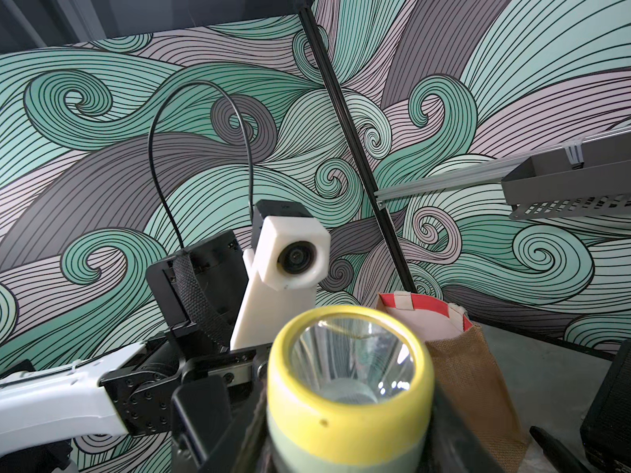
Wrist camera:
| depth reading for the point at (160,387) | 224 millimetres |
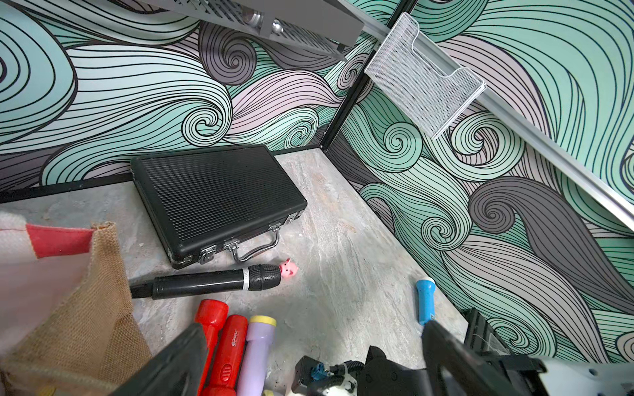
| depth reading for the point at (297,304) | 441 millimetres |
